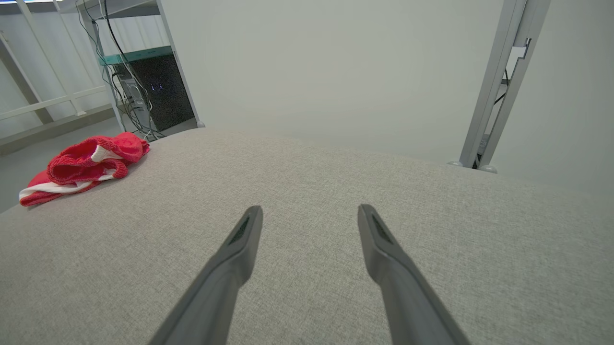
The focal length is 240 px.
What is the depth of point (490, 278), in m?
0.17
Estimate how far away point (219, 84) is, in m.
0.84
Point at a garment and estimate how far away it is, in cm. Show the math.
Position in the image: (84, 166)
Endpoints: (74, 144), (90, 188)
Span in the image = √((90 - 74)² + (188 - 144)²) = 47 px
Real span ≈ 6.6 cm
Distance from the camera = focal length × real span / span in the image = 240 × 6.6 / 47 = 33.7 cm
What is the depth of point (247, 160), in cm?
36.9
